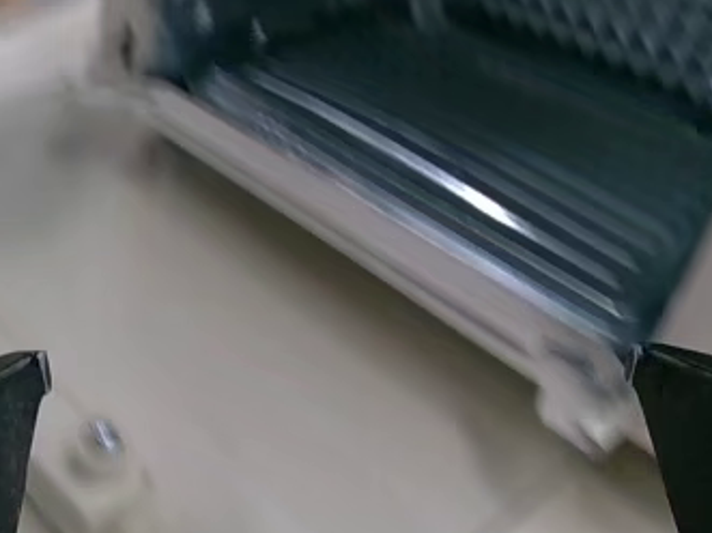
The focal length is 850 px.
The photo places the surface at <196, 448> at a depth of 25.1 centimetres.
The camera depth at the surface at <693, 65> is 43.1 centimetres.
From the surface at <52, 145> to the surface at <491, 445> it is 24.7 centimetres.
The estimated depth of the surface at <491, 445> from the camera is 27.9 centimetres.
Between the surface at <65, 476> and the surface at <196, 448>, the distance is 5.3 centimetres.
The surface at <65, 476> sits 20.4 centimetres from the camera.
